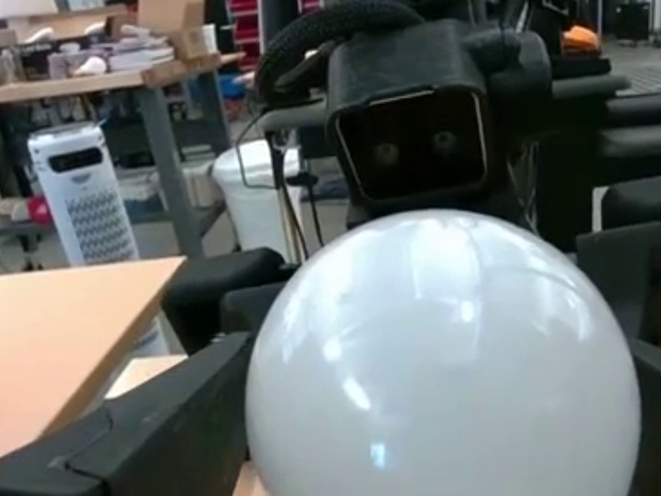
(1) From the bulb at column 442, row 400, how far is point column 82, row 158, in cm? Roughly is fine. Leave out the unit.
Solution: 149
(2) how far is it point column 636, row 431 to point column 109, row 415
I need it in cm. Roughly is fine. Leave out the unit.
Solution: 7
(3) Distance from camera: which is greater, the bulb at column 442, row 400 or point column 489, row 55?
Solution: point column 489, row 55
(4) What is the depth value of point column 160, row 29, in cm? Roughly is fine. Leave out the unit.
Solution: 233
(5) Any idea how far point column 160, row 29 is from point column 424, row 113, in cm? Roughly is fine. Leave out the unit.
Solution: 241
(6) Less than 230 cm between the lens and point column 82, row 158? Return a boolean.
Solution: True
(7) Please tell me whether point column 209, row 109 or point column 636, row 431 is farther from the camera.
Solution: point column 209, row 109
